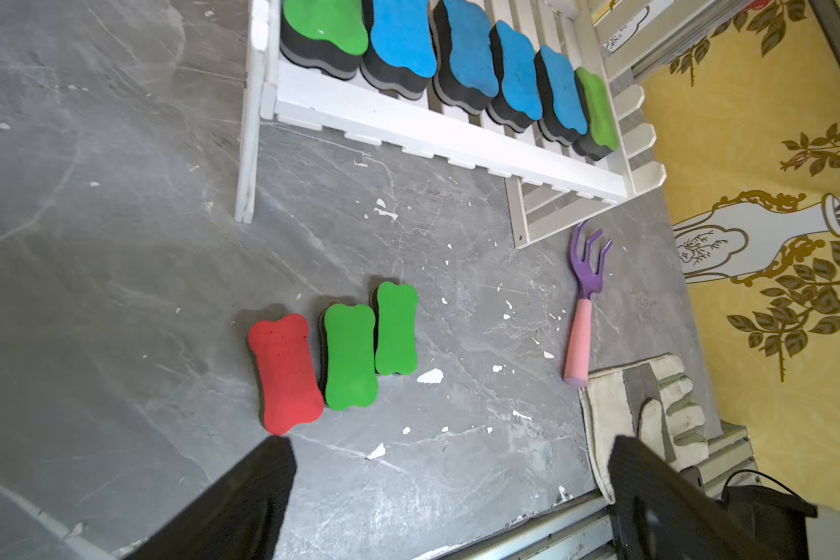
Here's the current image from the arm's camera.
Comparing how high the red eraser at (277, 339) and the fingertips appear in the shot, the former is higher.
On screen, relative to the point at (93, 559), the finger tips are higher.
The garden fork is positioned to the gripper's right.
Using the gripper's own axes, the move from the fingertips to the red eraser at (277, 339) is 11.5 centimeters to the left, 6.0 centimeters down and 12.3 centimeters forward.
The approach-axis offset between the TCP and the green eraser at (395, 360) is 14.9 centimeters.
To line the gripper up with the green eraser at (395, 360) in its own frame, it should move 4.1 centimeters to the left and 10.0 centimeters down.
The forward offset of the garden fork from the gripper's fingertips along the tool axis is 33.5 centimeters.
